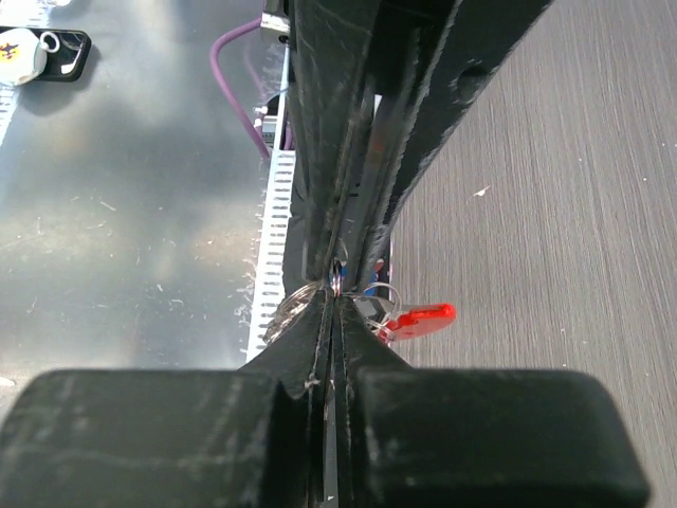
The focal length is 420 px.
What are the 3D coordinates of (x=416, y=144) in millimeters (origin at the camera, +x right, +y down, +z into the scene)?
(21, -30, 115)

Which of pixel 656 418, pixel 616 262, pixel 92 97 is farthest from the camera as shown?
pixel 92 97

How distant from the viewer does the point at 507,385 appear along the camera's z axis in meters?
0.034

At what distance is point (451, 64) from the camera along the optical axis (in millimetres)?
99

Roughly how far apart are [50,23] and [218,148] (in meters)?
0.327

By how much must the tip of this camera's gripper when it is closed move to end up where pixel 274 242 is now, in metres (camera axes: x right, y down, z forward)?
(-0.068, -0.029, 0.296)

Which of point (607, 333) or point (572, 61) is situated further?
point (572, 61)

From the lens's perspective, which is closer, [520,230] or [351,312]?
[351,312]

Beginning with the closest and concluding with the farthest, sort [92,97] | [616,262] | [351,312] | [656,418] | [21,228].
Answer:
1. [351,312]
2. [656,418]
3. [616,262]
4. [21,228]
5. [92,97]

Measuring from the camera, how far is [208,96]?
51.4 centimetres

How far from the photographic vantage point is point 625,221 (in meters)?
0.446

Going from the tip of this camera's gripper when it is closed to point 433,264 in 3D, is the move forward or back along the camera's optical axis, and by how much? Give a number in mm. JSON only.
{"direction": "forward", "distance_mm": 286}

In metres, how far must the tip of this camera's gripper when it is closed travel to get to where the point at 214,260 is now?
0.319

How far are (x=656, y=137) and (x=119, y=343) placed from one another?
63.8cm

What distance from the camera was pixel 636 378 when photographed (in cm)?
39.1

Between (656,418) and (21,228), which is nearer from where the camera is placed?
(656,418)

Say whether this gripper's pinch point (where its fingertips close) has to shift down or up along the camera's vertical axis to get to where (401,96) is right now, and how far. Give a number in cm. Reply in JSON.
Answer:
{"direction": "up", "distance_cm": 5.8}

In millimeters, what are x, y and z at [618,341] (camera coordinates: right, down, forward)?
(274, 86, 404)

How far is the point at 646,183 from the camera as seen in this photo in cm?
46.0

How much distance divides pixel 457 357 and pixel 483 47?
1.151 ft

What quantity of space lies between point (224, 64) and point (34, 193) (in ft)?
0.903

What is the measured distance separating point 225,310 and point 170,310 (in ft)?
0.188

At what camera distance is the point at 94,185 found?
0.475m

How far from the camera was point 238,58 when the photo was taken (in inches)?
20.95

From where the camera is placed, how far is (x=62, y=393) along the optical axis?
0.110 ft

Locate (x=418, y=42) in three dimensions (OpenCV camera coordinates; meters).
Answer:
(0.018, -0.050, 0.097)

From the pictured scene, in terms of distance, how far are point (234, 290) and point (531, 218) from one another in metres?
0.328
